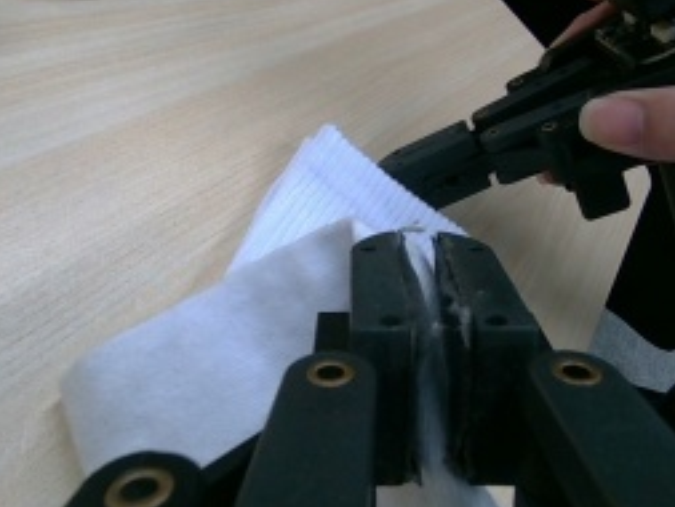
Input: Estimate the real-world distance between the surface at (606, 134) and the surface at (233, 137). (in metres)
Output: It comes to 0.129 metres.
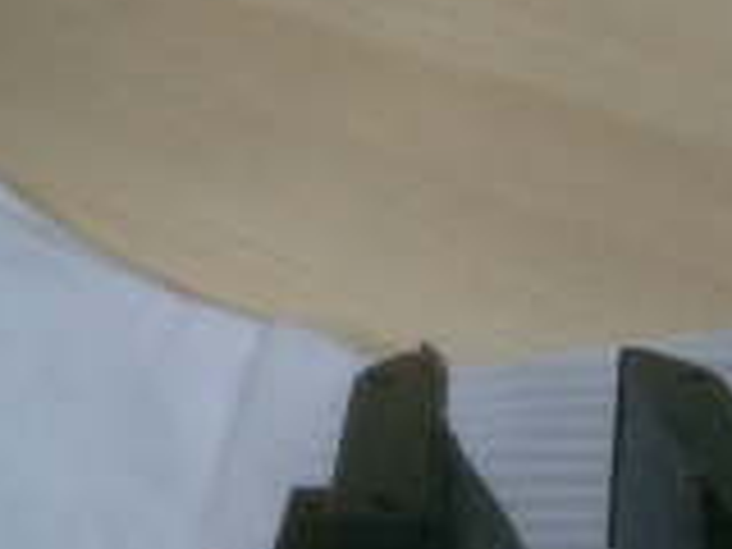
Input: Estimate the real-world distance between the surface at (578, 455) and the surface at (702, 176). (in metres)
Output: It comes to 0.056 metres.
